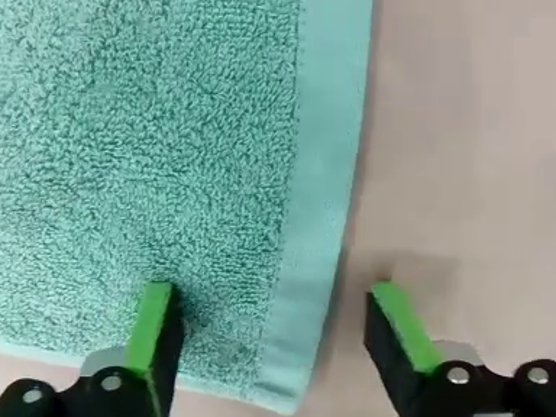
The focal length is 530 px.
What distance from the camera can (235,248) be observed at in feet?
0.480

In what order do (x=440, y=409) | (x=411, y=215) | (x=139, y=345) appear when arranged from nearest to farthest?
(x=440, y=409)
(x=139, y=345)
(x=411, y=215)

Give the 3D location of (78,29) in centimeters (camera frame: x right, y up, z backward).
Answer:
(-5.2, 4.6, -12.4)

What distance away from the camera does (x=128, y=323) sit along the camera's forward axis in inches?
6.29

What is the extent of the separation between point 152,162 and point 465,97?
8.4 centimetres

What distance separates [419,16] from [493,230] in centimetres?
6.3

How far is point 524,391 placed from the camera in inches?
3.80

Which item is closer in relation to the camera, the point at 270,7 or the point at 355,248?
the point at 270,7

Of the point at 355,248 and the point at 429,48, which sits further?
the point at 355,248

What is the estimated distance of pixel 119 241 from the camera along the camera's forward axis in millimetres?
148

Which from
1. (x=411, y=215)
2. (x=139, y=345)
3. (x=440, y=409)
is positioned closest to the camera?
(x=440, y=409)

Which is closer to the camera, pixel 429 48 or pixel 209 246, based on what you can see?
pixel 429 48

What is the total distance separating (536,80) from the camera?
0.404ft

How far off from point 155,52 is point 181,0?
1.5cm

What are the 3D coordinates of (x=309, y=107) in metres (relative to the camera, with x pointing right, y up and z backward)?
(0.008, 0.025, -0.129)

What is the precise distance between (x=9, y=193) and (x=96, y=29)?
0.189 ft

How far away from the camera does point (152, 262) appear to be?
15.0cm

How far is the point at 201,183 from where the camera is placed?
0.455ft

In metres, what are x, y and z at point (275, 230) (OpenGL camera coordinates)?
(-0.001, -0.006, -0.144)

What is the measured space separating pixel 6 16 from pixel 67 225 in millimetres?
63

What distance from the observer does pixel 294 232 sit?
14.4 cm

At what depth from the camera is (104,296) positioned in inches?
6.15

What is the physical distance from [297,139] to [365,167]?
19mm
